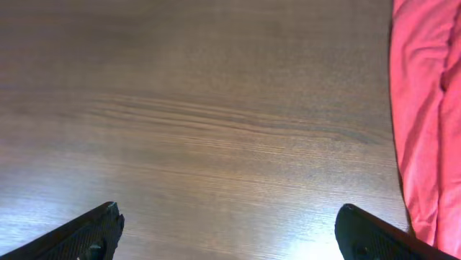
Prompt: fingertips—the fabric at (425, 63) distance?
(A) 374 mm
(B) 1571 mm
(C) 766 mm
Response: A

